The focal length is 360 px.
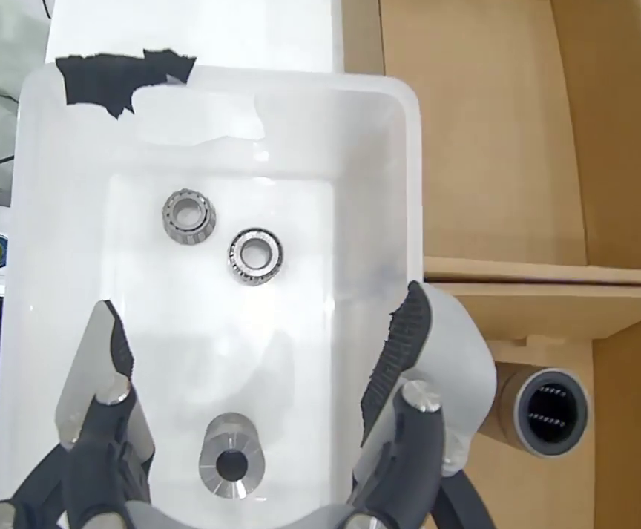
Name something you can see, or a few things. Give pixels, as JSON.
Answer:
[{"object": "clear bin", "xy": [30, 234]}]

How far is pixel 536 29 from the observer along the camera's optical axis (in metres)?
0.343

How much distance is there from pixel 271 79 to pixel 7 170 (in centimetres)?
48.4

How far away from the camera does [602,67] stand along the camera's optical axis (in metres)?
0.312

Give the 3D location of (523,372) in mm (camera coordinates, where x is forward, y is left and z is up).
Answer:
(215, -115, -61)

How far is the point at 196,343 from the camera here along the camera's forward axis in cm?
23.4

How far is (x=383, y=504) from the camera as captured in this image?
2.53 inches

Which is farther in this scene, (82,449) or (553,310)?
(553,310)

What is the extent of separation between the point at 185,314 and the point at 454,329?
7.50 inches

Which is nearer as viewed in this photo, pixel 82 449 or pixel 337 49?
pixel 82 449

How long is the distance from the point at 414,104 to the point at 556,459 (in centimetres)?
27.2

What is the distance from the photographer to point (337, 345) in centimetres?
25.3

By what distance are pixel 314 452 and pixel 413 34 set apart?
335 millimetres

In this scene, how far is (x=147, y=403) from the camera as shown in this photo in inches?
8.62

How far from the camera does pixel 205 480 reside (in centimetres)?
17.6

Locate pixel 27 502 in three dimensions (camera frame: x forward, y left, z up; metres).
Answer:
(0.061, 0.063, -0.052)

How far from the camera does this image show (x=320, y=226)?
0.270 m

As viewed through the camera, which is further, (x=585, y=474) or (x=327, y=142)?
(x=585, y=474)
